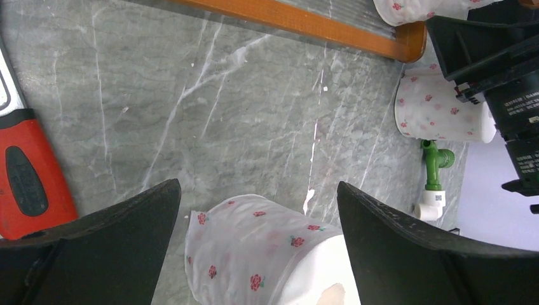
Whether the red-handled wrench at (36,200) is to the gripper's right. no
